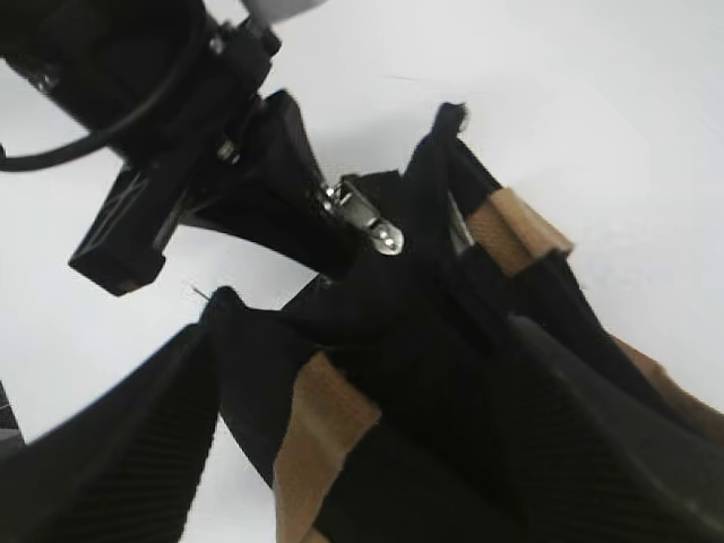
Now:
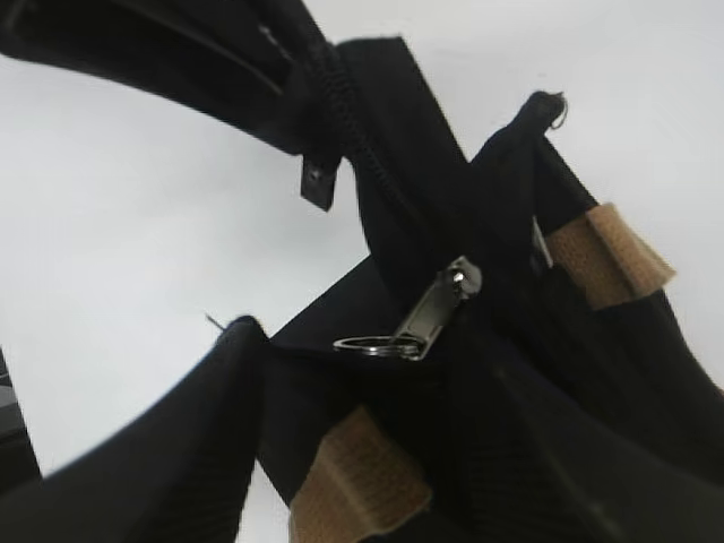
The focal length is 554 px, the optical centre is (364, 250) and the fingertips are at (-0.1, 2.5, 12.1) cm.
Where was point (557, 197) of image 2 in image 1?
[469, 185]
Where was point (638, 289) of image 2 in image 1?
[533, 252]
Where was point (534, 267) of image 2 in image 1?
[455, 244]
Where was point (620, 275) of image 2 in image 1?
[520, 244]
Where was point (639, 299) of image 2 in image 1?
[536, 261]
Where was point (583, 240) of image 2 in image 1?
[490, 218]
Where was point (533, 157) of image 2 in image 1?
[445, 154]
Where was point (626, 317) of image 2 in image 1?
[529, 276]
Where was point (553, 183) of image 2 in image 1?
[465, 174]
